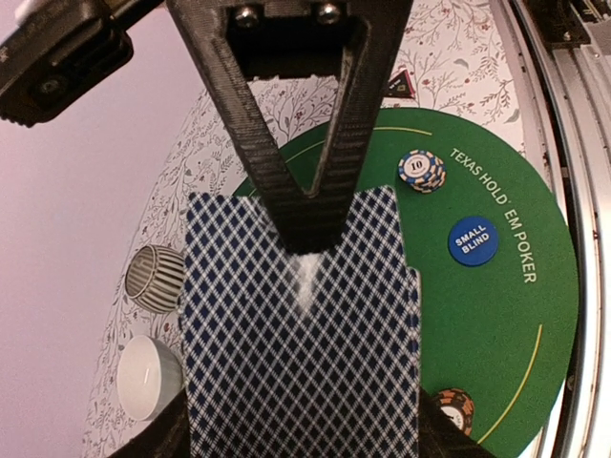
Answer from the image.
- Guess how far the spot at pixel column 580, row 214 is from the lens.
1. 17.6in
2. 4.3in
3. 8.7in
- 3. 8.7in
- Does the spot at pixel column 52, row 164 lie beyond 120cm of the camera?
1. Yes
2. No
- 2. No
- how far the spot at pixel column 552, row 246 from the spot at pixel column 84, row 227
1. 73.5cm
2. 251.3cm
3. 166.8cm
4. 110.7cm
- 1. 73.5cm
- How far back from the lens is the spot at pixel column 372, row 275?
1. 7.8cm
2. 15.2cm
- 1. 7.8cm
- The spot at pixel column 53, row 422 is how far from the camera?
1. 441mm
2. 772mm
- 1. 441mm
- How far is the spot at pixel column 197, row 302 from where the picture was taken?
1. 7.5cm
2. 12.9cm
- 1. 7.5cm
